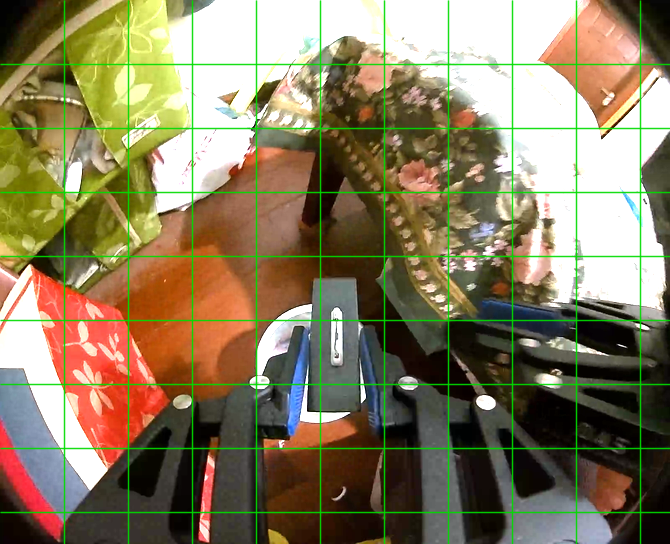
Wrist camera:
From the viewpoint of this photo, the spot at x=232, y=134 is 545 mm away.
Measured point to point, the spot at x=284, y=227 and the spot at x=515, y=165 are 556 mm apart.
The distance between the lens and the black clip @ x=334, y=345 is 117 mm.
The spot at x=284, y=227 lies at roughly 651 mm from the camera.
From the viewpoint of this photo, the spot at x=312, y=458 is 466 mm away.
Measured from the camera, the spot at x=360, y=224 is 703 mm away.
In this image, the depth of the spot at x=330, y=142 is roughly 344 mm.
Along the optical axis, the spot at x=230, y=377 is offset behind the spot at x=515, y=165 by 313 mm.
